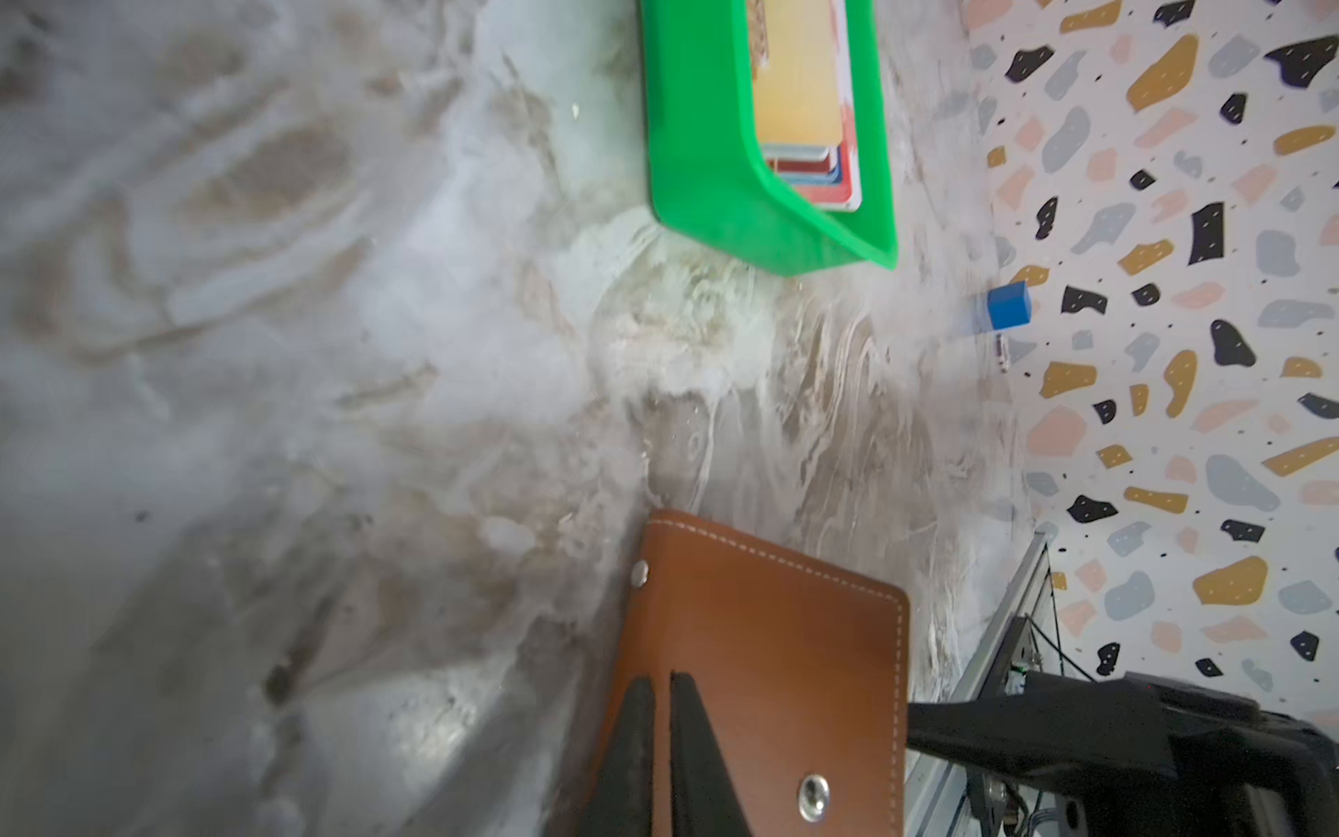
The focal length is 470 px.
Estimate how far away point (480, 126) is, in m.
0.10
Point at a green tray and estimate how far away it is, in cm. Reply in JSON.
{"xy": [718, 196], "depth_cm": 12.1}
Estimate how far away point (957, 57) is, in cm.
47.6
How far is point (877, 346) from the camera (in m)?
0.26
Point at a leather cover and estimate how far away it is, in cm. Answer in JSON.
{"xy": [783, 632], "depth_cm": 11.7}
